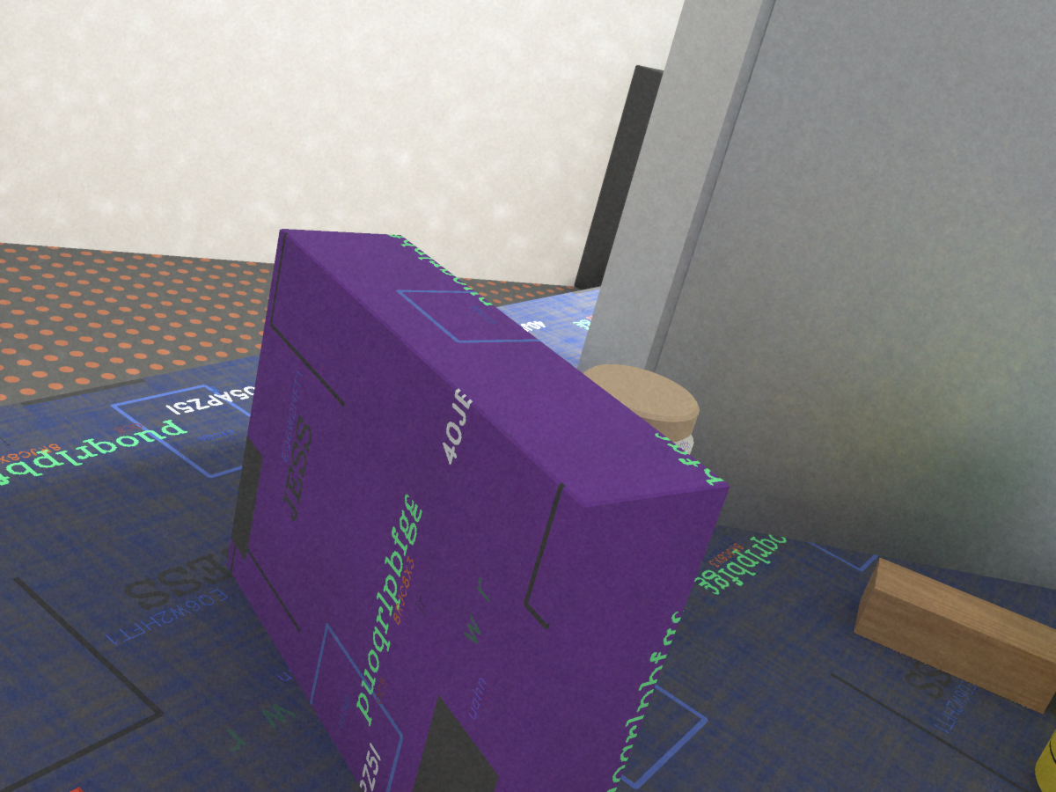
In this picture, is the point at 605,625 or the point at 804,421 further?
the point at 804,421

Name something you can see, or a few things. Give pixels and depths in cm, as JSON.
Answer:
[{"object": "block", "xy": [959, 634], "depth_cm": 55.5}]

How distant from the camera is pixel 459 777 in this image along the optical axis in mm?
334

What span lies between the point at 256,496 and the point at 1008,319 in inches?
17.11

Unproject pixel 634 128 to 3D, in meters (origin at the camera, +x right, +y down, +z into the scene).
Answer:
(0.330, -0.834, 3.243)

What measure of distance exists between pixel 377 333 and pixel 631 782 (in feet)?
0.705

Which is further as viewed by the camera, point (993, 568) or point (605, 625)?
point (993, 568)

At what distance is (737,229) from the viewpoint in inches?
22.62

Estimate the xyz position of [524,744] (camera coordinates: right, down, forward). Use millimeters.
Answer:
(-1, 105, 316)

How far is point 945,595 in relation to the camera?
22.74 inches

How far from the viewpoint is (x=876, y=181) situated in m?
0.568

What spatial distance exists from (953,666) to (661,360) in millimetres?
230

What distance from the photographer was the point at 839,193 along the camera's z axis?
0.569 meters

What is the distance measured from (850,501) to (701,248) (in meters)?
0.196

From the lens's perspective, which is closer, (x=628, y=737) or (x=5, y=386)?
(x=628, y=737)

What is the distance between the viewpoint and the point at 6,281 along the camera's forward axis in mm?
2416

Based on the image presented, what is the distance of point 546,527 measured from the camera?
29.1 cm

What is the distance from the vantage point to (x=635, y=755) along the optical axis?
0.445 metres
